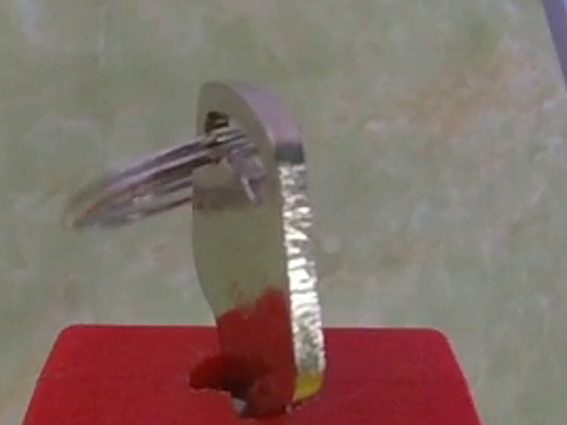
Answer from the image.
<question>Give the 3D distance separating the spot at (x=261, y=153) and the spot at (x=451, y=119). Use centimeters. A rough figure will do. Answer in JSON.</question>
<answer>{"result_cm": 45}</answer>
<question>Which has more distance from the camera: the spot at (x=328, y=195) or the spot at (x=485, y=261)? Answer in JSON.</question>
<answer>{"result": "spot at (x=485, y=261)"}</answer>
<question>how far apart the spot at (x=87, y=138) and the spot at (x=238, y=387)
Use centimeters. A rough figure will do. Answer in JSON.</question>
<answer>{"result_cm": 28}</answer>
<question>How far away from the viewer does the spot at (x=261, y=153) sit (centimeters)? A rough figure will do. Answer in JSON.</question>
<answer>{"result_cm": 7}</answer>
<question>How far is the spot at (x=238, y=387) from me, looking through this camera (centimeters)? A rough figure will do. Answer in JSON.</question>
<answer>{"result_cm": 7}</answer>
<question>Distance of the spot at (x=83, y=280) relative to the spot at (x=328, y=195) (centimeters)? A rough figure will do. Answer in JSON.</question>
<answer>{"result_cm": 14}</answer>
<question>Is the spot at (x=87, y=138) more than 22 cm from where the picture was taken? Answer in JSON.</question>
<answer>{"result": true}</answer>
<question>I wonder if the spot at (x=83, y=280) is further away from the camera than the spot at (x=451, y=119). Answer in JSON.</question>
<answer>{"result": false}</answer>
